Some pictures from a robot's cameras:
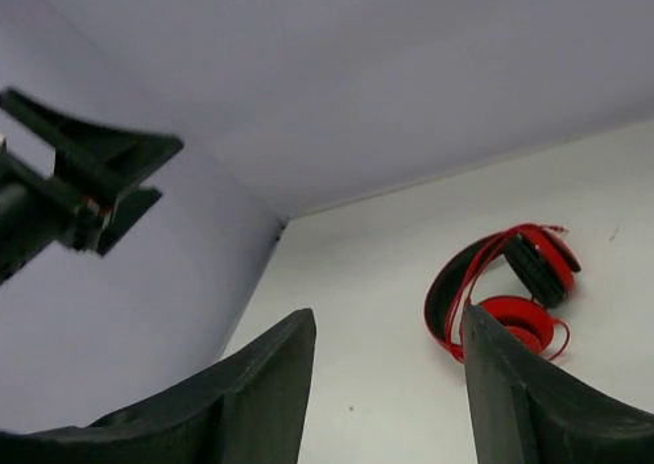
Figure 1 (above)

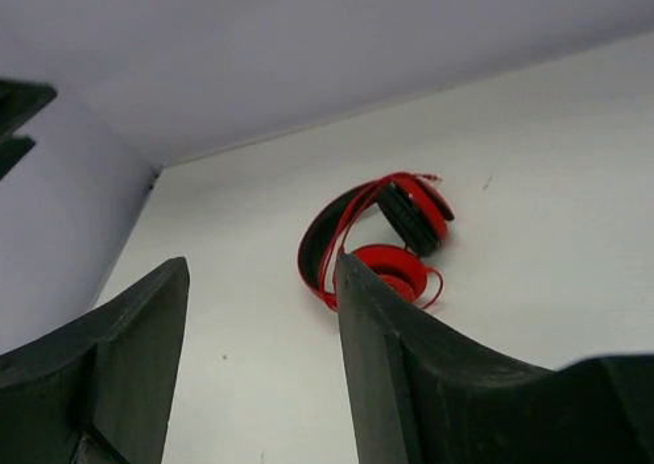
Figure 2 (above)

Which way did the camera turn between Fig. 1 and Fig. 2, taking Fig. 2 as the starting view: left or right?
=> Left
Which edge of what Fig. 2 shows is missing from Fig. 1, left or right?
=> Right
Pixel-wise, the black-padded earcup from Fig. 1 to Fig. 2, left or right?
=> Left
